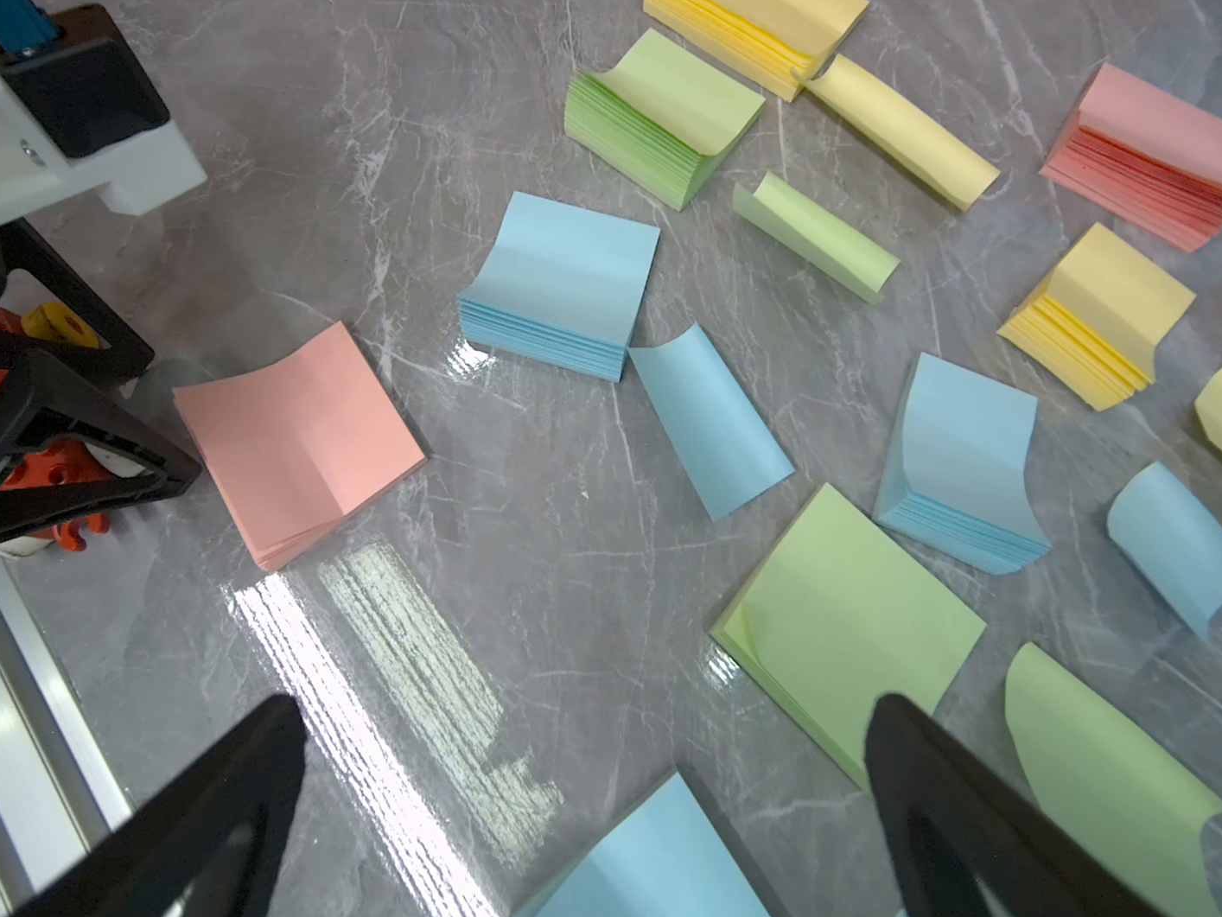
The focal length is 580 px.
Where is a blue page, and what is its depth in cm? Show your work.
Pixel: (727, 447)
Edges: (664, 345), (755, 497)
Apparent span = √((755 − 664)² + (497 − 345)²) = 177 px
Actual span ≈ 7.6 cm
Depth = focal length × actual span ÷ apparent span = 580 × 7.6 ÷ 177 = 24.9 cm
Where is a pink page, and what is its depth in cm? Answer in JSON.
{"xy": [1130, 112], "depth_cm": 30.3}
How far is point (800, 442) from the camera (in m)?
0.260
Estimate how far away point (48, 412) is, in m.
0.171
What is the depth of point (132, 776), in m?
0.225
